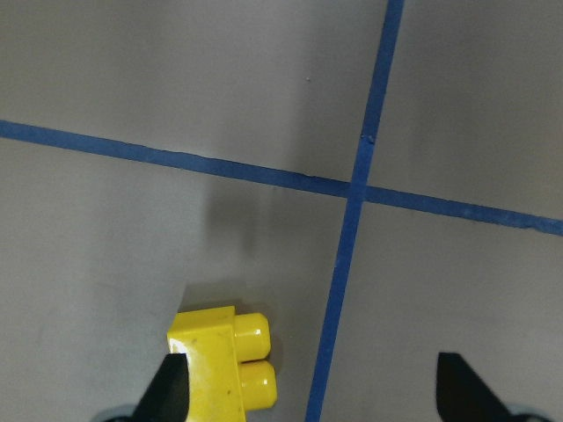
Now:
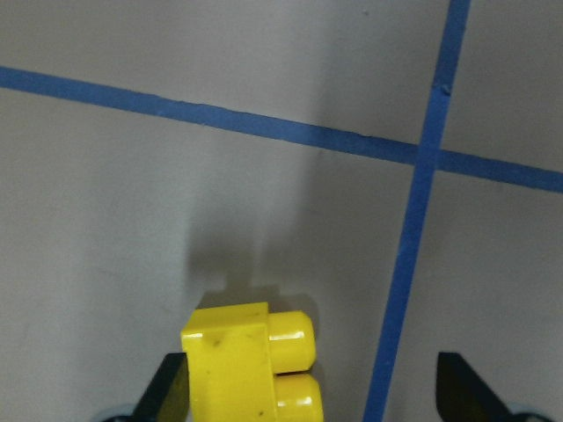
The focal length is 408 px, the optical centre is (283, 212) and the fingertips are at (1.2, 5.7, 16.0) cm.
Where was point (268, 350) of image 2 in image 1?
[234, 344]
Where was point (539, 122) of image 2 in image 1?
[441, 164]
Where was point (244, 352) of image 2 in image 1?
[215, 346]
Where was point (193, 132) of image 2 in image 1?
[173, 174]
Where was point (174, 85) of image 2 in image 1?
[158, 137]
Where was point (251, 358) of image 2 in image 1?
[220, 351]
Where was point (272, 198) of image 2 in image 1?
[237, 225]
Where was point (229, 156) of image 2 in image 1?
[202, 193]
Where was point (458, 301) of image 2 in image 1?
[382, 302]
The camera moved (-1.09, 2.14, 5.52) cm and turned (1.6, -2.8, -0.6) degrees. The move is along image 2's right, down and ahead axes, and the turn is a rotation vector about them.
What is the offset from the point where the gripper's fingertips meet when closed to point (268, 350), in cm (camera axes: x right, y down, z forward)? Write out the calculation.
Match in image 1: (234, 344)
Lens distortion: small
Corrected for the turn = (234, 344) rotated by (-1.6, 2.8, 0.6) degrees = (252, 356)
Parallax in x = 252 − 268 = -16 px
Pixels from centre = 252 − 283 = -31 px
Depth = (focal length × move right − pixels from centre × move ahead) ÷ parallax = (408 × (-1.09) − (-31) × 5.52) ÷ (-16) = (-444.72 − (-171.12)) ÷ (-16) = -273.6 ÷ (-16) = 17.1 cm
Right of the camera = (x − centre x) × depth ÷ focal length = (268 − 283) × 17.1 ÷ 408 = -0.6 cm
Down from the camera = (y − centre y) × depth ÷ focal length = (350 − 212) × 17.1 ÷ 408 = 5.8 cm
From the fingertips = (right, down, depth) − fingertips = (-0.6, 5.8, 17.1) − (1.2, 5.7, 16.0) = (-1.8, 0.1, 1.1) cm
Between the fingers? maybe
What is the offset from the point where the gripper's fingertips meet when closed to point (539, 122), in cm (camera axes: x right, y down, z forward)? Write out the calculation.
Match in image 1: (441, 164)
Lens distortion: small
Corrected for the turn = (441, 164) rotated by (-1.6, 2.8, 0.6) degrees = (464, 176)
Parallax in x = 464 − 539 = -75 px
Pixels from centre = 464 − 283 = 181 px
Depth = (focal length × move right − pixels from centre × move ahead) ÷ parallax = (408 × (-1.09) − 181 × 5.52) ÷ (-75) = (-444.72 − 999.12) ÷ (-75) = -1443.84 ÷ (-75) = 19.3 cm
Right of the camera = (x − centre x) × depth ÷ focal length = (539 − 283) × 19.3 ÷ 408 = 12.1 cm
Down from the camera = (y − centre y) × depth ÷ focal length = (122 − 212) × 19.3 ÷ 408 = -4.3 cm
From the fingertips = (right, down, depth) − fingertips = (12.1, -4.3, 19.3) − (1.2, 5.7, 16.0) = (10.9, -10.0, 3.3) cm
Between the fingers? no
